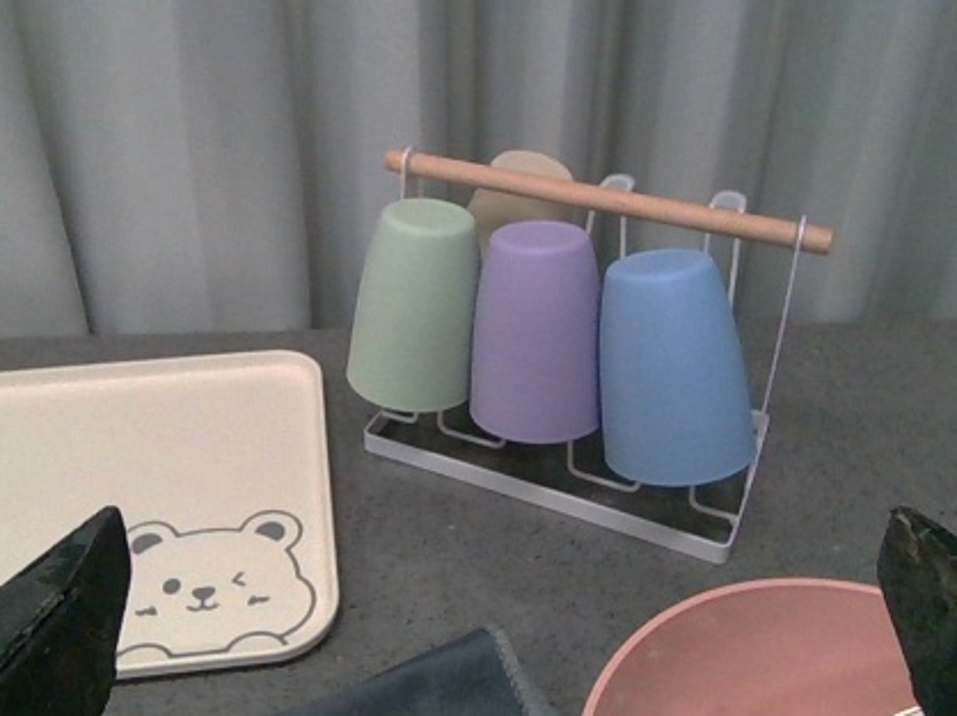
Which way to the pink bowl at <784, 657> from the tool tip, left or right? Tell me briefly. -> Confirmed: right.
Along the approach direction, how far must the gripper still advance to reach the pink bowl at <784, 657> in mm? Tell me briefly. -> Still 176 mm.
